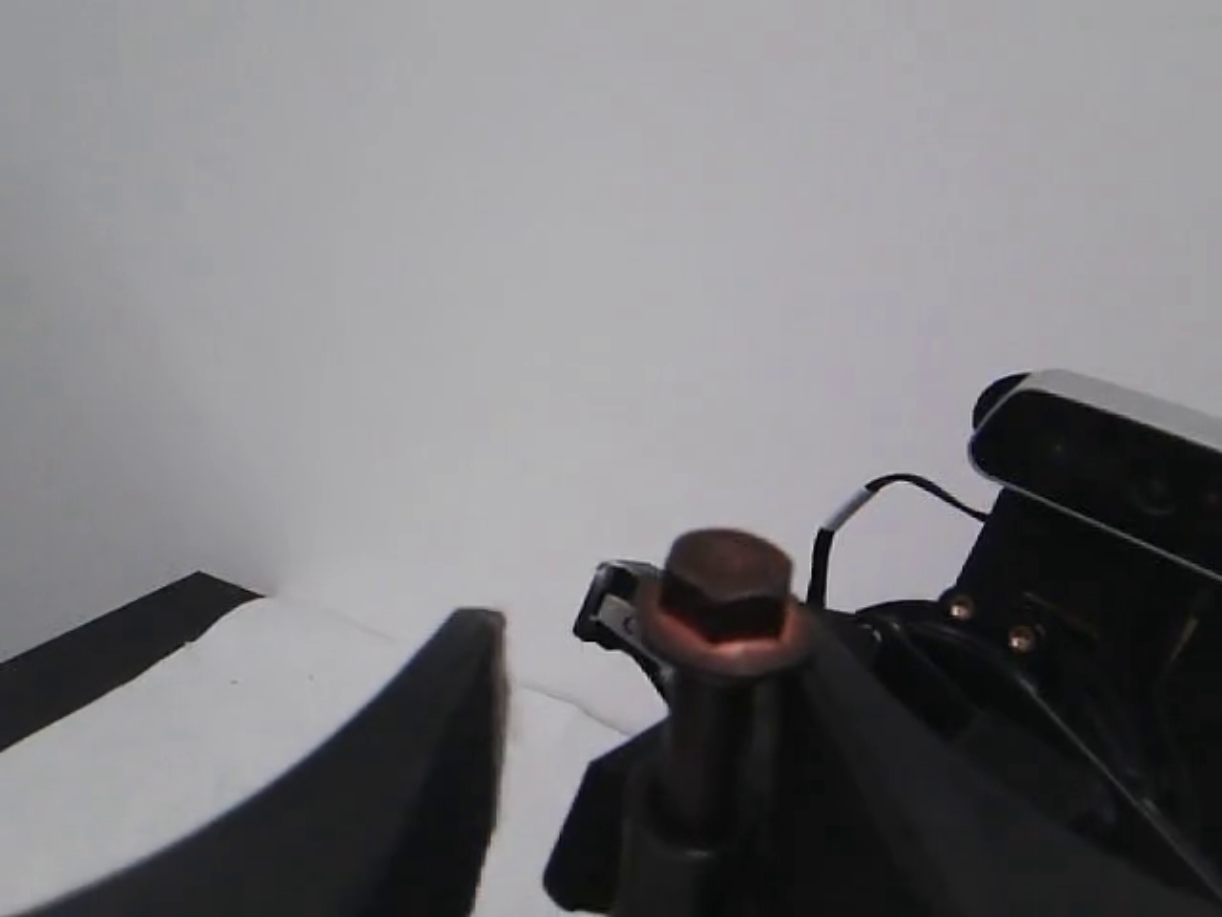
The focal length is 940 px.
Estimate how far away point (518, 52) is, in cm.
57.6
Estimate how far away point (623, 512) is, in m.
0.65
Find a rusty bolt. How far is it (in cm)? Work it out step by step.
Position in the image: (728, 577)
Edges: (664, 578), (789, 595)
Span in the image = sqrt((789 - 664)^2 + (595 - 578)^2) = 126 px
Actual span: about 1.2 cm
Distance = focal length * actual span / span in the image = 940 * 1.2 / 126 = 9.0 cm
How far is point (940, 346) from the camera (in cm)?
55.0
